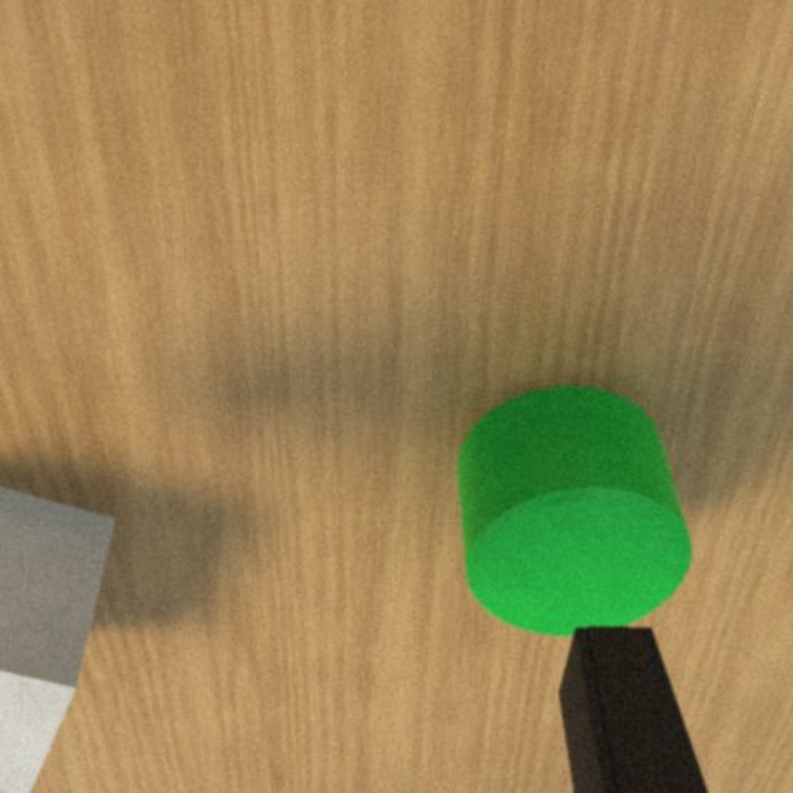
Horizontally, the cylinder at (570, 512) is offset from the gripper to the right.
Laterally, the point at (128, 701) lies away from the gripper tips by 3.4 cm to the left.
The left/right displacement of the point at (663, 172) relative to the tool tip is 5.1 cm to the right.
